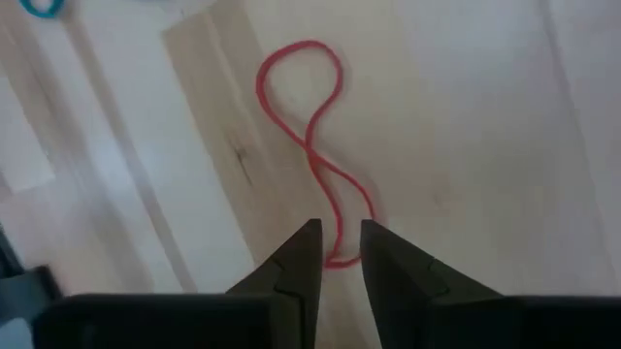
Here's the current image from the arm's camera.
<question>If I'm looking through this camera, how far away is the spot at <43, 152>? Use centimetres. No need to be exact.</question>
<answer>Around 16 centimetres.</answer>
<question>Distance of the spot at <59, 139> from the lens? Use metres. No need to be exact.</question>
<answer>Close to 0.15 metres.</answer>
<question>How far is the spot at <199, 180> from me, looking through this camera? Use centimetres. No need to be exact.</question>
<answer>14 centimetres.</answer>
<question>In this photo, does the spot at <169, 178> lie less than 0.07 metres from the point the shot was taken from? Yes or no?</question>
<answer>No.</answer>
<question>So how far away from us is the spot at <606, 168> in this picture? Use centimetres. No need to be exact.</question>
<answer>Maybe 11 centimetres.</answer>
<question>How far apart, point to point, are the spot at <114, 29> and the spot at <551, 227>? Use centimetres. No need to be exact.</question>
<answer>Somewhere around 19 centimetres.</answer>
